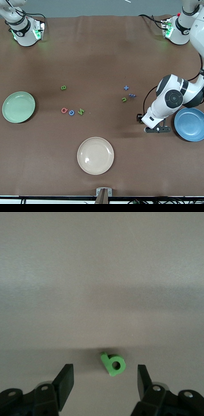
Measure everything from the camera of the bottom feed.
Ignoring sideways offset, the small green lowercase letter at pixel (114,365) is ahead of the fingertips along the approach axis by 0.04 meters.
